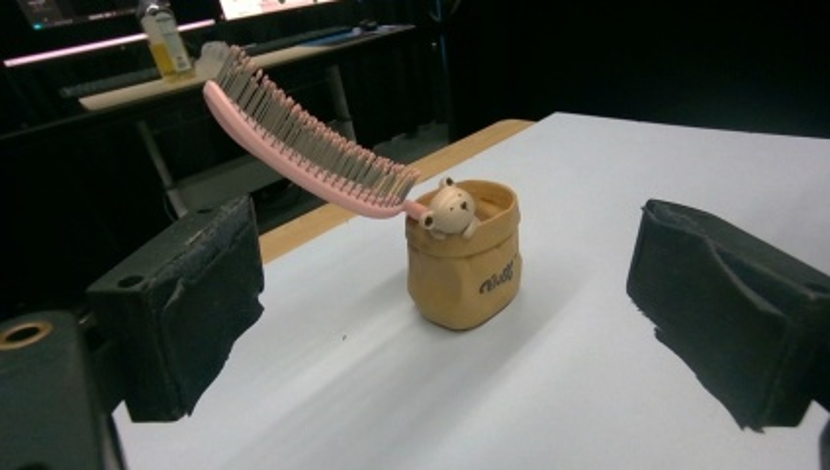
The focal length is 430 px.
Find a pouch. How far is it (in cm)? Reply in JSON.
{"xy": [464, 257], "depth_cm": 26.4}
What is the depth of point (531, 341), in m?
0.276
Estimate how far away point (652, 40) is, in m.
0.970
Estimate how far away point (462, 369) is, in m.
0.266
